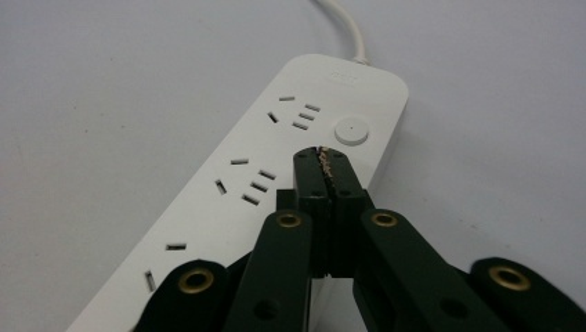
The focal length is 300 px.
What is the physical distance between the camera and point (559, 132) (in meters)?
0.163

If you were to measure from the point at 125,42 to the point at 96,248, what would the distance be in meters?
0.184

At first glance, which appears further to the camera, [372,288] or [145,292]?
[145,292]

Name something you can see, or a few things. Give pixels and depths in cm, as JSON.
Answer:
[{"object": "power strip", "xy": [242, 208], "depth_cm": 11.6}]

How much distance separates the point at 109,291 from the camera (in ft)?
0.330

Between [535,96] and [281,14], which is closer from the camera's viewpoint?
[535,96]

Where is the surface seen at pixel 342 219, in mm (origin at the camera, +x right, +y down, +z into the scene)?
(13, 14, 78)

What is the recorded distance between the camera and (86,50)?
24.7cm

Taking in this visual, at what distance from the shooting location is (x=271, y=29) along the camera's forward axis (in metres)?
0.243

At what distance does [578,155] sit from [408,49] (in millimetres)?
119

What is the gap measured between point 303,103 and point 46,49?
25.0cm

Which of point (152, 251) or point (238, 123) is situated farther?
point (238, 123)

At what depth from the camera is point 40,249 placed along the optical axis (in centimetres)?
14.6

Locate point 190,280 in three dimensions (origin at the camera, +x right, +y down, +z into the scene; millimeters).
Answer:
(-20, 23, 59)

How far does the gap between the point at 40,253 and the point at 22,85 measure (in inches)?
6.11

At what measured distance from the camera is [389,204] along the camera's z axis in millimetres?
146

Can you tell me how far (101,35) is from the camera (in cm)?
26.1

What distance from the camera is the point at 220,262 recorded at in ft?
0.342
